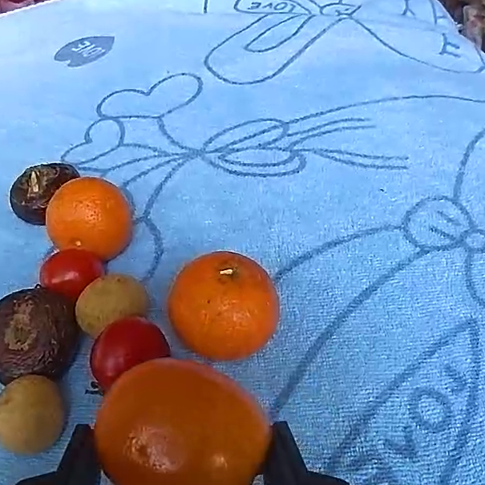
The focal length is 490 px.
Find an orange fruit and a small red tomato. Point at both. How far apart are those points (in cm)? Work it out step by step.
Orange fruit: at (183, 438), depth: about 9.9 cm
Small red tomato: at (130, 340), depth: about 16.4 cm
Gap in the image plane: about 2.4 cm
Depth gap = 16.4 - 9.9 = 6.5 cm
Distance = sqrt(gap in the image plane^2 + depth gap^2) = sqrt(2.4^2 + 6.5^2) = 6.9 cm
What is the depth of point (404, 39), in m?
0.337
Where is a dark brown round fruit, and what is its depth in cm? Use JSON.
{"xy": [32, 333], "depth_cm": 17.9}
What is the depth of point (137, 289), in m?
0.187
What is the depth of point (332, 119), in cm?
27.7
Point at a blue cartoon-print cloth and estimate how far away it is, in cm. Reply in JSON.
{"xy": [477, 350], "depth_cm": 15.9}
